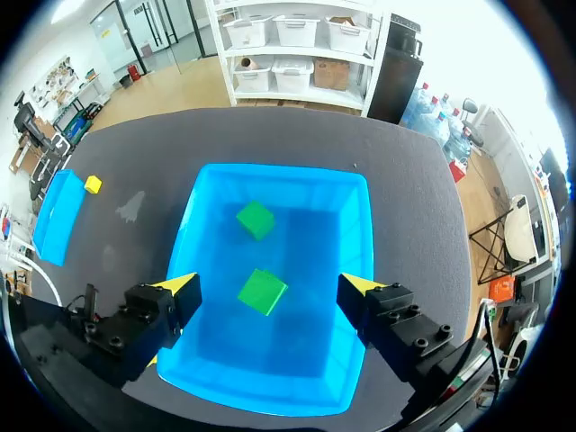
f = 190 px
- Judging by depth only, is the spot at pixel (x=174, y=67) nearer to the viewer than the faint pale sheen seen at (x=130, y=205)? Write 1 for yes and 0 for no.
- 0
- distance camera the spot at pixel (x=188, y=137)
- 31.8 cm
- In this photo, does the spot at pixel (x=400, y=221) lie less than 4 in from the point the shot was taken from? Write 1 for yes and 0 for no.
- 0
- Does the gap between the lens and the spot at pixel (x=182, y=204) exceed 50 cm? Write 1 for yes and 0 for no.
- 0
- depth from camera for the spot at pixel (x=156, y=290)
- 6.8 cm
